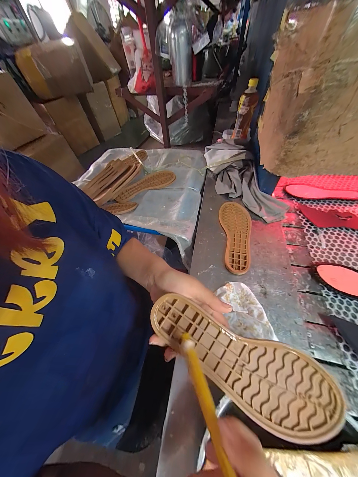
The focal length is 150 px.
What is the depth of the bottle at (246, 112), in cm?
61.2
